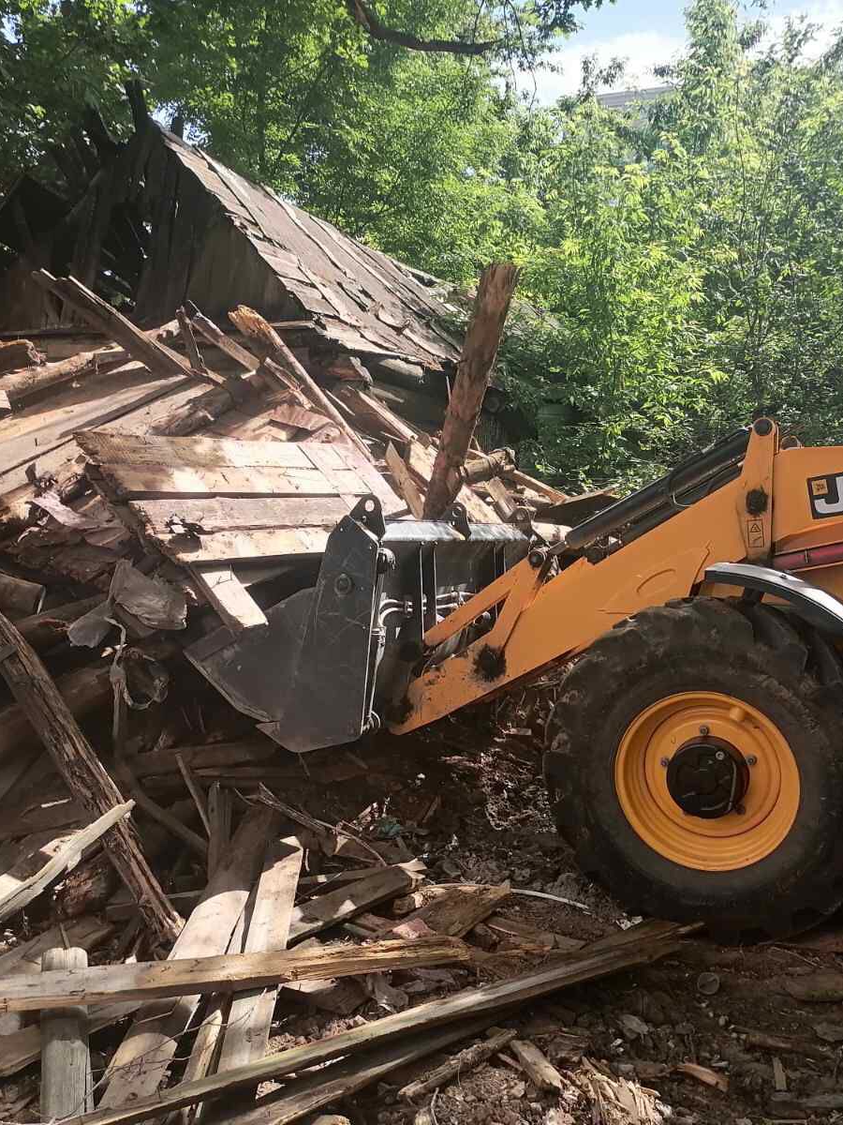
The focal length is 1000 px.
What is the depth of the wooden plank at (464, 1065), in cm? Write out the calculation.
Endpoints: (400, 1100), (516, 1030)
Physical span ≈ 41.6 cm
Span in pixels = √((516 − 400)² + (1100 − 1030)²) = 135 px
Distance from the camera = focal length × physical span / span in pixels = 1000 × 41.6 / 135 = 308.1 cm
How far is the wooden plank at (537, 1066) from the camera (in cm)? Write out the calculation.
Endpoints: (513, 1040), (559, 1094)
Physical span ≈ 21.9 cm
Span in pixels = √((559 − 513)² + (1094 − 1040)²) = 71 px
Distance from the camera = focal length × physical span / span in pixels = 1000 × 21.9 / 71 = 308.5 cm
